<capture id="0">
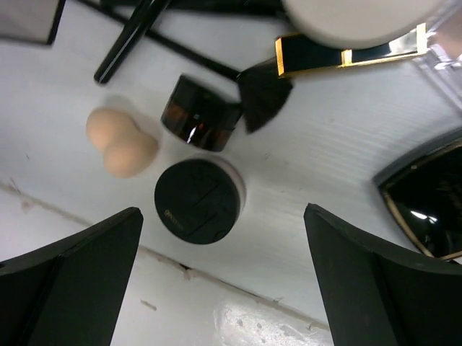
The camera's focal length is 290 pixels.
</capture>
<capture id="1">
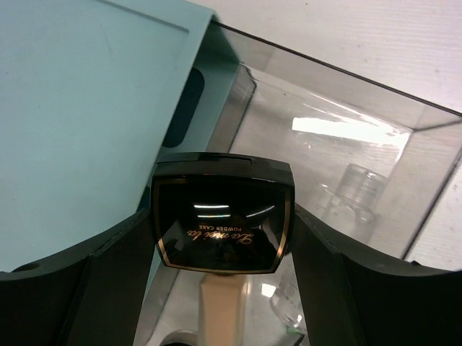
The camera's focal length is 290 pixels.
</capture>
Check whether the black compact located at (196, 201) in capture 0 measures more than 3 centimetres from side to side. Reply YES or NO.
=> YES.
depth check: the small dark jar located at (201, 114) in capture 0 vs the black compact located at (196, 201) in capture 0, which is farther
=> The black compact.
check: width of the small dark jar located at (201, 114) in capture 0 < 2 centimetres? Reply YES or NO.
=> NO.
